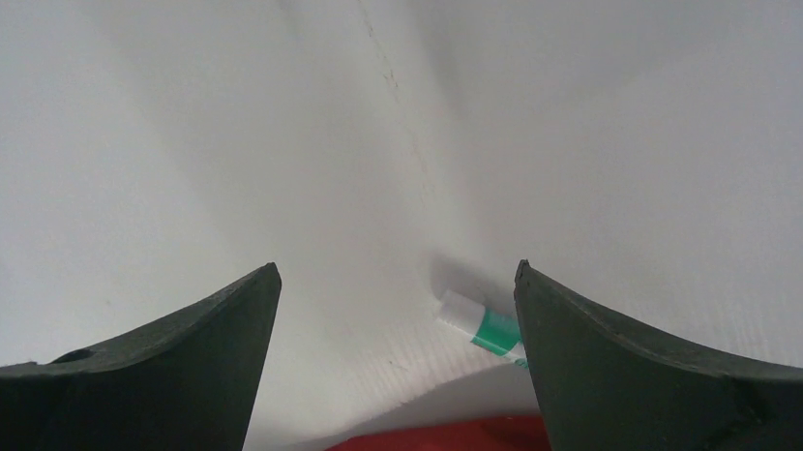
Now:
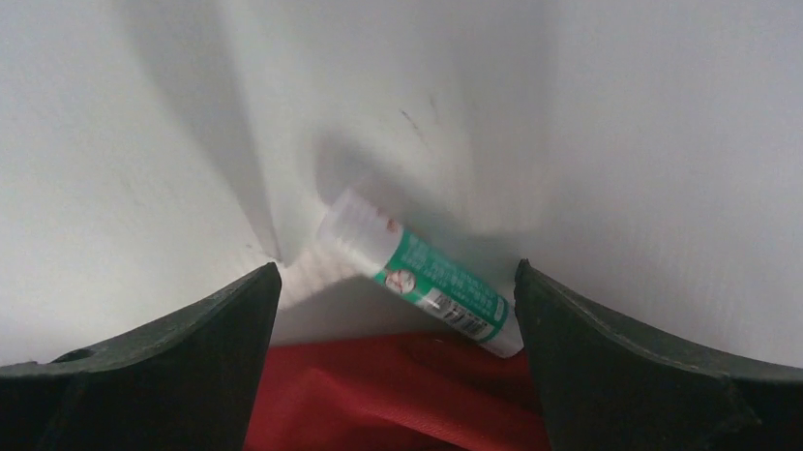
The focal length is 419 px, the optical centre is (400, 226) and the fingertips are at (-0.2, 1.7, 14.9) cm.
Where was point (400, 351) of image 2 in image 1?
[481, 429]
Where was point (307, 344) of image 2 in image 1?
[423, 427]
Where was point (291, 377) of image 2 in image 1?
[413, 450]
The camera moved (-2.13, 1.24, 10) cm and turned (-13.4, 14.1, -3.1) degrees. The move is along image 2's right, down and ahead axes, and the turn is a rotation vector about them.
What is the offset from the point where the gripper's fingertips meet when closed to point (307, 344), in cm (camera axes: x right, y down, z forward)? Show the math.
In image 1: (423, 427)
Lens distortion: small, but there's too little parallax to triangulate reliably
Depth ~ 16.6 cm
Right of the camera = (x - centre x) * depth / focal length = (307 - 400) * 16.6 / 419 = -3.7 cm
Down from the camera = (y - centre y) * depth / focal length = (344 - 226) * 16.6 / 419 = 4.7 cm
Offset = (right, down, depth) - fingertips = (-3.7, 4.7, 16.6) - (-0.2, 1.7, 14.9) = (-3.5, 3.0, 1.7) cm
Is that point where the fingertips would close? no
